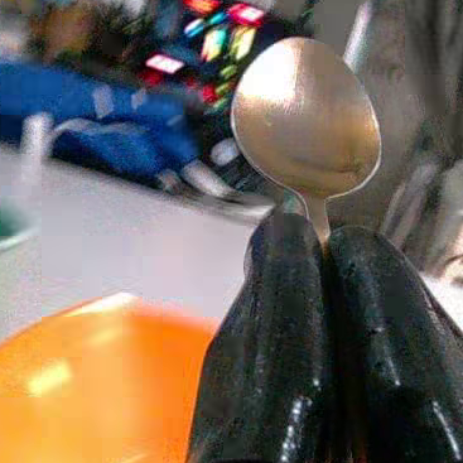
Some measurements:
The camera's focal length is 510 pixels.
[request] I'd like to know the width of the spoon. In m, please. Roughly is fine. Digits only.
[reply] 0.04
